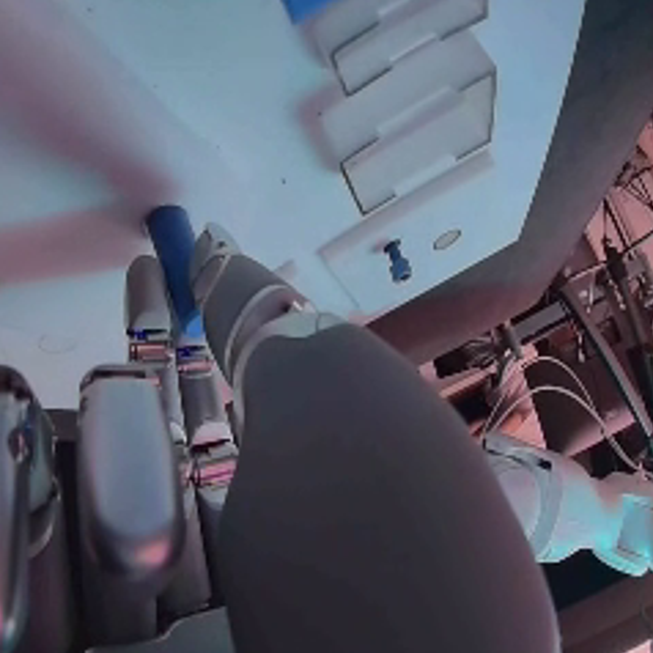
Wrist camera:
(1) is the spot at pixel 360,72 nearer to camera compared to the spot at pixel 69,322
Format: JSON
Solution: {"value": true}
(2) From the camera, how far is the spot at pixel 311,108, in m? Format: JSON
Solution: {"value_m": 0.133}
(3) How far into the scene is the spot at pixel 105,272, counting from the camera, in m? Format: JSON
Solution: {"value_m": 0.154}
